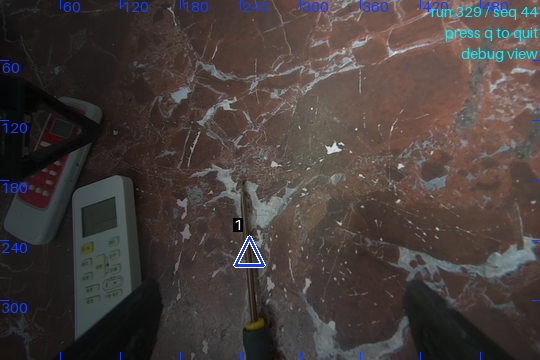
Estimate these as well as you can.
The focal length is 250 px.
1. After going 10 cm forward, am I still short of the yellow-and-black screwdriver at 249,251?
no
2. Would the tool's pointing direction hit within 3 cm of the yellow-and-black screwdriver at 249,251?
no
